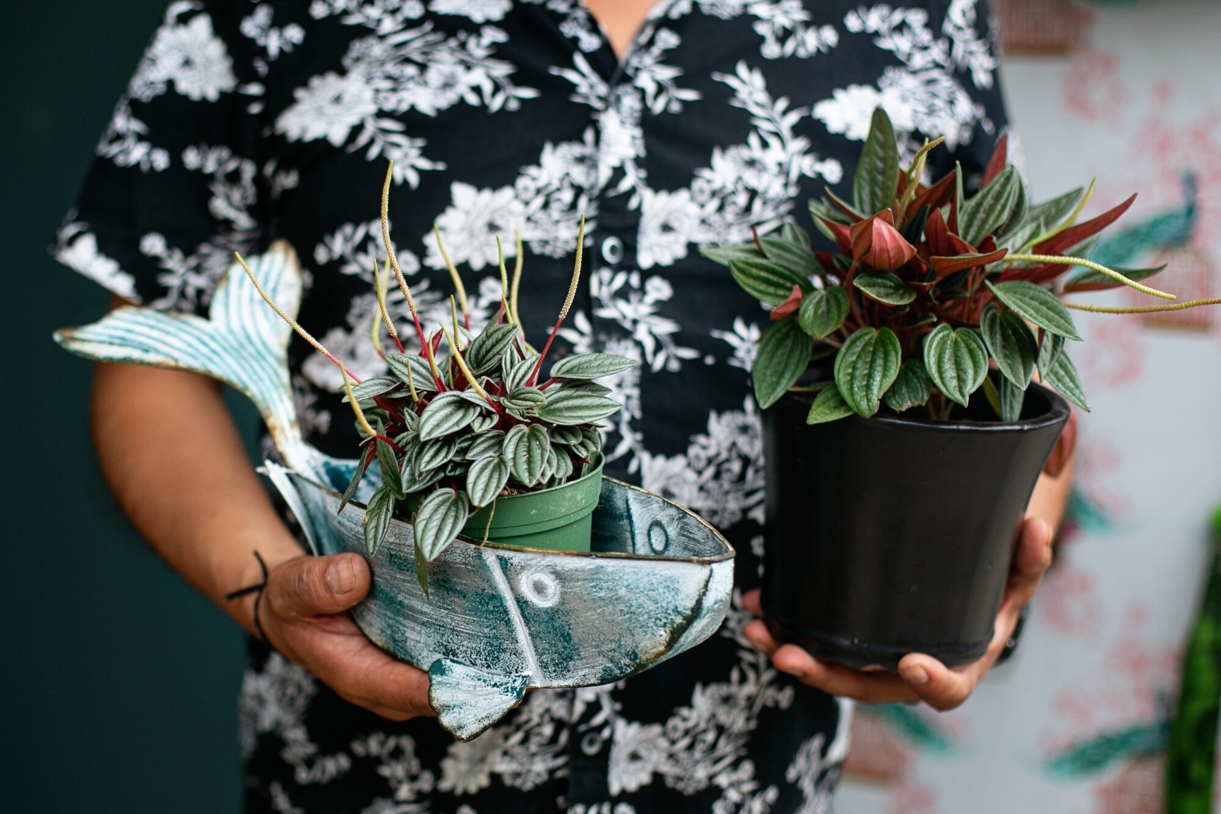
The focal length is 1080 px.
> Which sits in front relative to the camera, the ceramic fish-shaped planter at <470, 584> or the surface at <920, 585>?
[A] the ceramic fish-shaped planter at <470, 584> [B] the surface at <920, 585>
A
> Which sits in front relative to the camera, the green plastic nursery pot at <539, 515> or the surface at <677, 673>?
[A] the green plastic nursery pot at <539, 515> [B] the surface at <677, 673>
A
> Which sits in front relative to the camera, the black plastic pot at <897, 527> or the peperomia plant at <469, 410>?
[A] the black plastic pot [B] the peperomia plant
B
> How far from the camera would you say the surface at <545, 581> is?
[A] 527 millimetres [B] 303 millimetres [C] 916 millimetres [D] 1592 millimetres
A
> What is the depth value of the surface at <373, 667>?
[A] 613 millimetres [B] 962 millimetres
A
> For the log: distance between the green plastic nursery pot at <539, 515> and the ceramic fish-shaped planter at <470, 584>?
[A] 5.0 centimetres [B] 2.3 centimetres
A
